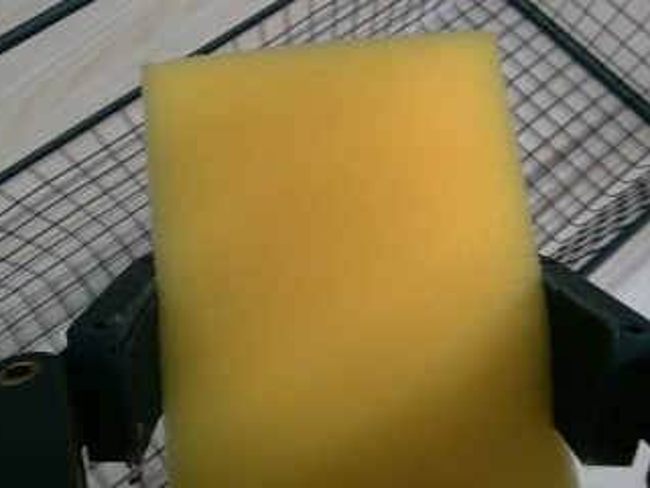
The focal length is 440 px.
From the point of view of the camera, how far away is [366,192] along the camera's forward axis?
7.9 centimetres

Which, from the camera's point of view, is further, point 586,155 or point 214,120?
point 586,155

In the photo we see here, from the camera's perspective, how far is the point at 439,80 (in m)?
0.082

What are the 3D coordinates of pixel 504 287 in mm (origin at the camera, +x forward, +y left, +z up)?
(80, -32, -8)

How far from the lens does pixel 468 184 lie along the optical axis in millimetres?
81

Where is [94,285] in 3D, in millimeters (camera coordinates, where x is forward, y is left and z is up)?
(211, 114, -20)

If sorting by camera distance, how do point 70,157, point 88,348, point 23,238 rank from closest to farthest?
point 88,348
point 23,238
point 70,157

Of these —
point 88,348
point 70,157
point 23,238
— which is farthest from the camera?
point 70,157

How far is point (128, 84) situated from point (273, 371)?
22.6cm

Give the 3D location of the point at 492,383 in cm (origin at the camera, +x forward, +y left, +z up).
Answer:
(7.9, -2.9, -2.4)

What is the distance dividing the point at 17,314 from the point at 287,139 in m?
0.197

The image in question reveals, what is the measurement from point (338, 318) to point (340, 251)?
1.2 centimetres

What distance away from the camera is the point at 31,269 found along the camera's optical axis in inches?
8.34

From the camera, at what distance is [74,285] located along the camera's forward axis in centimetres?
21.1

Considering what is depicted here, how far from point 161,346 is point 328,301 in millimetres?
31

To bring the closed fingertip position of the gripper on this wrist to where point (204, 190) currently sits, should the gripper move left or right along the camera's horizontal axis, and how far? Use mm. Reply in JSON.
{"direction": "left", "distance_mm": 25}

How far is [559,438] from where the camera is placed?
0.080m

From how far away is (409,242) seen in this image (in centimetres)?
7.9

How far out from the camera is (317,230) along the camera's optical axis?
3.06 inches

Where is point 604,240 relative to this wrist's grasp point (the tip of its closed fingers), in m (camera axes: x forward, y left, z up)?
(0.056, -0.101, 0.009)

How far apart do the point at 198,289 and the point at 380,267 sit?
3.2cm

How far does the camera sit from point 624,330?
0.068 m

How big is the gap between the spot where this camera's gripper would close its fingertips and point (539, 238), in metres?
0.152

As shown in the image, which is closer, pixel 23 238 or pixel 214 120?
pixel 214 120

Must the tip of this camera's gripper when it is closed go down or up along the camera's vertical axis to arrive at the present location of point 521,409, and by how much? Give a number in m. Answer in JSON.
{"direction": "down", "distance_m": 0.022}

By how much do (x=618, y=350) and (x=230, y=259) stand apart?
2.46 inches

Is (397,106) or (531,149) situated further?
(531,149)
